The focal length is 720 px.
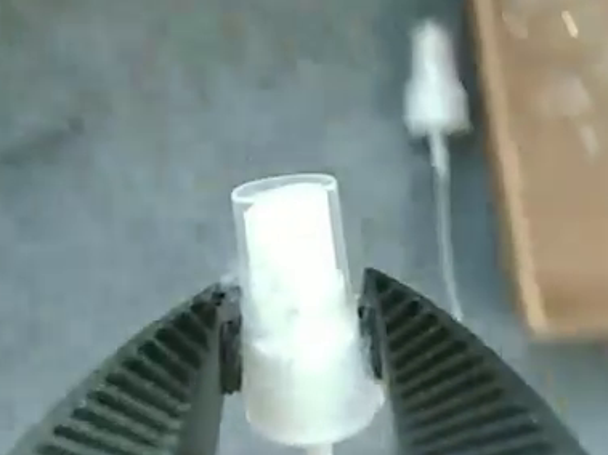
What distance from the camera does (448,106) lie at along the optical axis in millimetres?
262

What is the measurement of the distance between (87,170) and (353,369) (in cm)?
20.2

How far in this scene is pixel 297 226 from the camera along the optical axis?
126 millimetres

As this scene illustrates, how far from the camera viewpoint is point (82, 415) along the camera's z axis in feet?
0.321

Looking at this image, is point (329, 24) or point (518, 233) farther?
point (329, 24)

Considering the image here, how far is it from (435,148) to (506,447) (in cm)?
19.0

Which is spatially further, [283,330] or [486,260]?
[486,260]

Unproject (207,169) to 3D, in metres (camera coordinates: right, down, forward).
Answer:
(-0.039, -0.024, 0.292)

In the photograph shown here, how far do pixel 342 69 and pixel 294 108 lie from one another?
0.96 inches

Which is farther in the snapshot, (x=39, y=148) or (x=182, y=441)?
(x=39, y=148)

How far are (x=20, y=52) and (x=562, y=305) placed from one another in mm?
240

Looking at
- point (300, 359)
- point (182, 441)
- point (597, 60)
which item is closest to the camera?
point (182, 441)

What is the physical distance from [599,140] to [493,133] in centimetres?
4.8

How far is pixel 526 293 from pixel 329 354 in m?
0.134

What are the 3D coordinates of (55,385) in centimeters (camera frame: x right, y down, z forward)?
(-10.2, 6.5, 30.2)

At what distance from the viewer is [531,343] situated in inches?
11.00

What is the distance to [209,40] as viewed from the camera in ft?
0.953

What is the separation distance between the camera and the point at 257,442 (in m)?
0.294

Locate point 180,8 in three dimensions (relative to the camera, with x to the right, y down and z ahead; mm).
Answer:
(-50, -89, 292)

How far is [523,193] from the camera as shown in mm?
276

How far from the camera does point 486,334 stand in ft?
0.925

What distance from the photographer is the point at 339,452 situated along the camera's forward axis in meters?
0.290

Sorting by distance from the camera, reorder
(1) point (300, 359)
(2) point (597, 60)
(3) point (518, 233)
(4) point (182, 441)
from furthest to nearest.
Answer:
1. (2) point (597, 60)
2. (3) point (518, 233)
3. (1) point (300, 359)
4. (4) point (182, 441)
